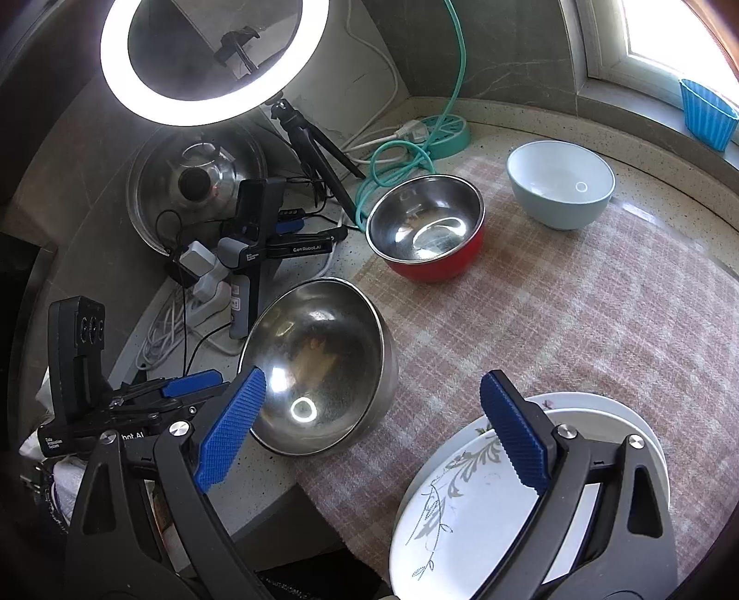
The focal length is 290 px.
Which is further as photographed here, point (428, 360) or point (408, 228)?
point (408, 228)

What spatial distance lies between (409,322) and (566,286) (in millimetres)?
151

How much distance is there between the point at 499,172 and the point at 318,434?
347 millimetres

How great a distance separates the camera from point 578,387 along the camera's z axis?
166 millimetres

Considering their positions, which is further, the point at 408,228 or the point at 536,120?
the point at 536,120

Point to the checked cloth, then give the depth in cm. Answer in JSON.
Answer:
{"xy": [578, 323], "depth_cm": 18.8}

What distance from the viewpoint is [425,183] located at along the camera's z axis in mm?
272

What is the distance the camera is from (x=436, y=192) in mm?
272

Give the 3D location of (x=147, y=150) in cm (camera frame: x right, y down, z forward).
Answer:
(-46.7, -29.4, 40.1)

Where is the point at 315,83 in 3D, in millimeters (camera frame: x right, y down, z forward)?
(-94, -356, 387)

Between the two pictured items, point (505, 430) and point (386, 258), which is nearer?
point (505, 430)

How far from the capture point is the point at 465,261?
0.233m

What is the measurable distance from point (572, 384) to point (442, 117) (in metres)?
0.392

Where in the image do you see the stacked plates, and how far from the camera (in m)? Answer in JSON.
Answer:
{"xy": [462, 508], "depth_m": 0.137}

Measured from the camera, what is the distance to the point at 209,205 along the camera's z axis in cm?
47.8

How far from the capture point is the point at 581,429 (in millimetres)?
121

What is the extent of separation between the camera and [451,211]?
272mm

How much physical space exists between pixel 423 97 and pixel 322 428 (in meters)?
0.605

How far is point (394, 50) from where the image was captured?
16.29 inches
